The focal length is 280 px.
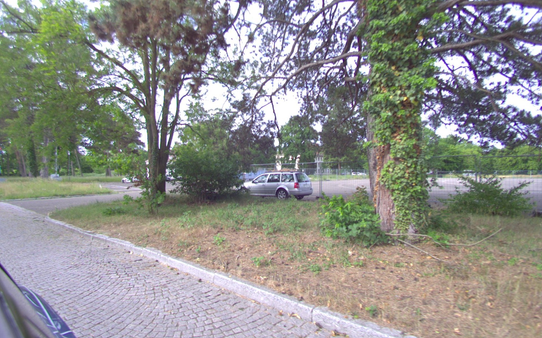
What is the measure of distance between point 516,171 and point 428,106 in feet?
28.3

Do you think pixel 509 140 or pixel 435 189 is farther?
pixel 509 140

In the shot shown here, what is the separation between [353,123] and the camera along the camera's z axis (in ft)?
46.7

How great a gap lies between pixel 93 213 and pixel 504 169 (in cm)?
1351

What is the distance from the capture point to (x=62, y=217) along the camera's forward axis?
9161 mm

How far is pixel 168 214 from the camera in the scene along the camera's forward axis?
363 inches

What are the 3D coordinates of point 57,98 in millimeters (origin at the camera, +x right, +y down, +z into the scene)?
(-7070, -2270, 9242)

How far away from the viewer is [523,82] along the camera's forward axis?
25.5 feet

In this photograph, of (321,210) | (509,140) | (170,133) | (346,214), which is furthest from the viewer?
(170,133)

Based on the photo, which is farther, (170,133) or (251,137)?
(170,133)

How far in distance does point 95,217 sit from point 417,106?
29.1ft

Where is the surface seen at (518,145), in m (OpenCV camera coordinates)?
(9.10, -0.86, 10.54)

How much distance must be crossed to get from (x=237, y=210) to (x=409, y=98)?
6.27m

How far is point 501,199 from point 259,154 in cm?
869

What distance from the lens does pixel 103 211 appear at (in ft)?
29.7

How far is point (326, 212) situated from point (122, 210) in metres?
6.38

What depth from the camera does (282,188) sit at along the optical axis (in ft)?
46.2

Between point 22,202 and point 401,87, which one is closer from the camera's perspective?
point 401,87

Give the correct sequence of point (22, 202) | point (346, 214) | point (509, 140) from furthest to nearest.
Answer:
point (22, 202), point (509, 140), point (346, 214)

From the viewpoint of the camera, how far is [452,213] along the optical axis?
16.3ft

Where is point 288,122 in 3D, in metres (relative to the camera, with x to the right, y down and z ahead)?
(0.83, -2.20, 13.64)

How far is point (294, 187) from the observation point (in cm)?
1327

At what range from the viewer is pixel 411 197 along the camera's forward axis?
4262mm
